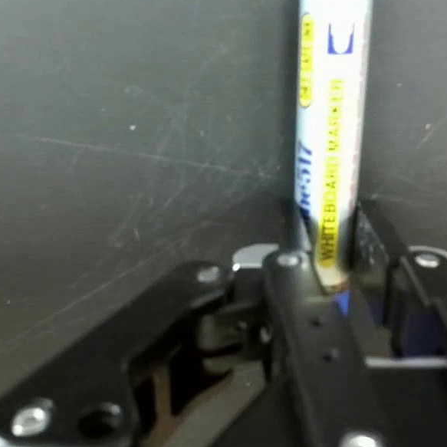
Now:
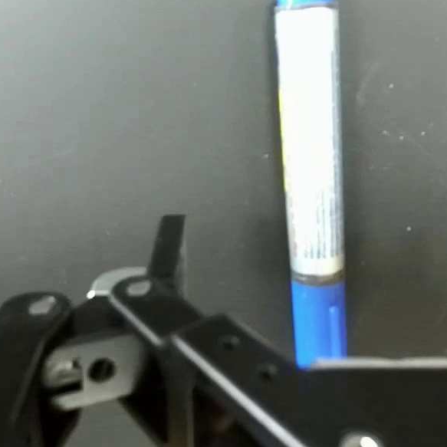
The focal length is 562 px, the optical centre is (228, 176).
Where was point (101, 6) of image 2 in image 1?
out of view
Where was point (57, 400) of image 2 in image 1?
on the gripper
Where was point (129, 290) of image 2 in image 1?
on the gripper
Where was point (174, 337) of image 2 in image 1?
on the gripper
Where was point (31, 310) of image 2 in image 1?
on the gripper
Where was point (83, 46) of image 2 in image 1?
out of view
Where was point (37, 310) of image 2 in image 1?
on the gripper
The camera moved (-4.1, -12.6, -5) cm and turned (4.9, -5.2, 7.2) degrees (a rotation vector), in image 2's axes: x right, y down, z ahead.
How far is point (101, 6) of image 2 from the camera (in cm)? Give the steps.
Match in image 1: out of view, so can't triangulate
Estimated depth ≈ 18.1 cm
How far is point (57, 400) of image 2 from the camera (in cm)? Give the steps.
Match in image 1: it moves with the camera, so can't triangulate
Estimated depth ≈ 11.1 cm
